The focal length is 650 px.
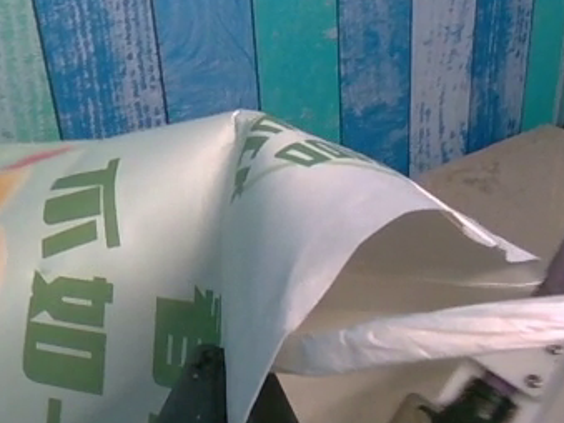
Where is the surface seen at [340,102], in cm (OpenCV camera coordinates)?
(5.9, -11.2, 66.8)

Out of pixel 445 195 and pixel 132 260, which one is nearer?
pixel 132 260

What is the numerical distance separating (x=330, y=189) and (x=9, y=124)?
1.488 ft

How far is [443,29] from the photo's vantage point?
0.708m

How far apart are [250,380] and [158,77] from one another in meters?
0.496

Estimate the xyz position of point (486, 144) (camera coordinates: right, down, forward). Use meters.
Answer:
(0.251, -0.084, 0.822)

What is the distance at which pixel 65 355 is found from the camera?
0.399ft

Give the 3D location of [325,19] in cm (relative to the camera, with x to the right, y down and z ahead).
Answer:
(4.1, -18.5, 61.8)

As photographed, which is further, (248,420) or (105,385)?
(105,385)

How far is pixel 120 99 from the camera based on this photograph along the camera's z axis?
0.534 metres

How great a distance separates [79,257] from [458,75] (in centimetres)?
68.8

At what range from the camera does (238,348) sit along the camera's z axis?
86mm

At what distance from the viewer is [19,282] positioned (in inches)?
5.00

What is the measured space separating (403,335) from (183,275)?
46 mm

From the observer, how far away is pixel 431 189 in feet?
2.357

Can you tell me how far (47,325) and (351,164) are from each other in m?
0.066

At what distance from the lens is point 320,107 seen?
656mm

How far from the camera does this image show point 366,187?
0.101 metres

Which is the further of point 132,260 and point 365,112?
point 365,112

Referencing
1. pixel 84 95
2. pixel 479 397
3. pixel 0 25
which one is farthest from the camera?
pixel 84 95

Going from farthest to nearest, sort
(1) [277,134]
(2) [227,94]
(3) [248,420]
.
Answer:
(2) [227,94] > (1) [277,134] > (3) [248,420]

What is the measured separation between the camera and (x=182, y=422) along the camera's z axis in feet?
0.234

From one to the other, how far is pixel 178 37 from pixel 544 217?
0.396 m
